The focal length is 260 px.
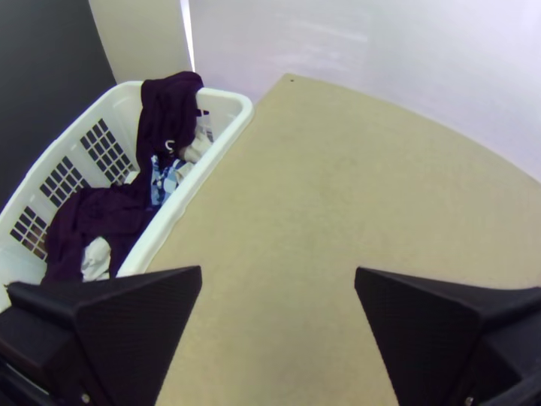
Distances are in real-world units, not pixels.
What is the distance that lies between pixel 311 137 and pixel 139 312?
352 millimetres

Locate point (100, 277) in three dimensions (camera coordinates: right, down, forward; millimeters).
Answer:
(-338, 145, 417)

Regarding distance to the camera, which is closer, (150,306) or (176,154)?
(150,306)

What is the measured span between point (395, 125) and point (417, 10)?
265 mm

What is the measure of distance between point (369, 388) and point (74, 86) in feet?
4.285

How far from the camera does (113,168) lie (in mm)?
583

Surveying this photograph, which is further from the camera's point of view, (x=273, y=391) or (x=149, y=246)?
(x=149, y=246)

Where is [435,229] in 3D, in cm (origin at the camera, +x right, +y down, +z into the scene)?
(21.4, 3.4, 28.7)

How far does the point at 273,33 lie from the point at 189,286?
2.079 feet

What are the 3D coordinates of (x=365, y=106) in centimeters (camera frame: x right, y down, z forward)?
(17.0, -17.5, 42.3)

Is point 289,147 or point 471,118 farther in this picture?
point 471,118

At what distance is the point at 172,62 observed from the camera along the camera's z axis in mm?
769

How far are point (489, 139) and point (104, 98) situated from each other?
0.938 m

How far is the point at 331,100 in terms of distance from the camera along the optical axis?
16.96 inches

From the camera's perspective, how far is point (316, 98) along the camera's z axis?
17.05 inches

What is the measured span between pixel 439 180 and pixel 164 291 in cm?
39.1

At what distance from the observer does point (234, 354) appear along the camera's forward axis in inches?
8.62

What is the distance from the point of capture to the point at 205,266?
0.270 m

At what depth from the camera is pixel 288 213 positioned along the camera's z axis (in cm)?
30.5

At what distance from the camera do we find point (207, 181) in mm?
333

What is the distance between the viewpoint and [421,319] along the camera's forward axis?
0.059 meters

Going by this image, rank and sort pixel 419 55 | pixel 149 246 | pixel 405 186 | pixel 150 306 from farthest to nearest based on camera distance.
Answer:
pixel 419 55
pixel 405 186
pixel 149 246
pixel 150 306

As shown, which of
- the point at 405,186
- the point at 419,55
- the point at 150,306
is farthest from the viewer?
the point at 419,55
